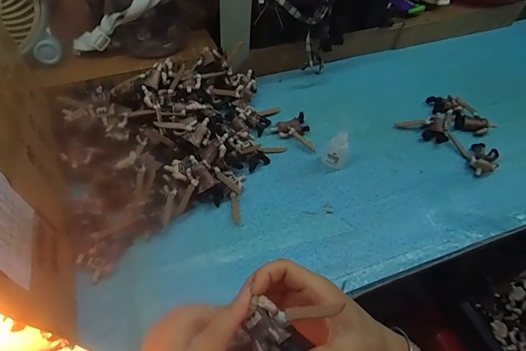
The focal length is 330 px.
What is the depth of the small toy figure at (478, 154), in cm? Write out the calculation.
Opposite edges: (448, 131), (480, 176)
True span: about 8.7 cm
Span in pixels = sqrt((480 - 448)^2 + (176 - 131)^2) = 55 px
Distance from the camera = focal length * true span / span in pixels = 330 * 8.7 / 55 = 52.2 cm
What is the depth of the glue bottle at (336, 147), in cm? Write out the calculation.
Opposite edges: (346, 130), (330, 167)
True span: about 5.9 cm
Span in pixels = sqrt((346 - 330)^2 + (167 - 130)^2) = 40 px
Distance from the camera = focal length * true span / span in pixels = 330 * 5.9 / 40 = 48.7 cm
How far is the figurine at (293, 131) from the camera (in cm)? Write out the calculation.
Opposite edges: (299, 112), (314, 152)
True span: about 6.9 cm
Span in pixels = sqrt((314 - 299)^2 + (152 - 112)^2) = 43 px
Distance from the camera = focal length * true span / span in pixels = 330 * 6.9 / 43 = 53.0 cm
